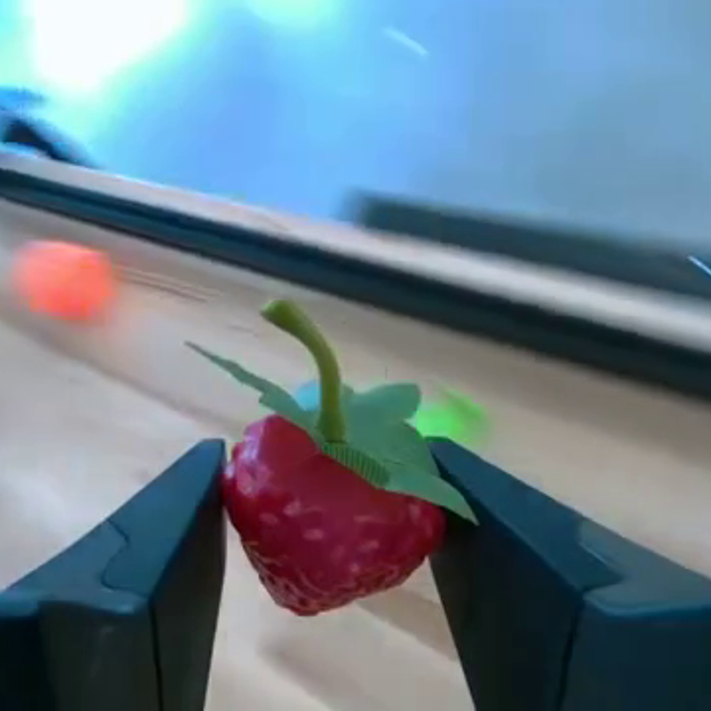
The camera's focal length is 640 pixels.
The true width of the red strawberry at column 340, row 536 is twenty-nine millimetres.
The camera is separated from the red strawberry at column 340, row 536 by eighty-four millimetres.
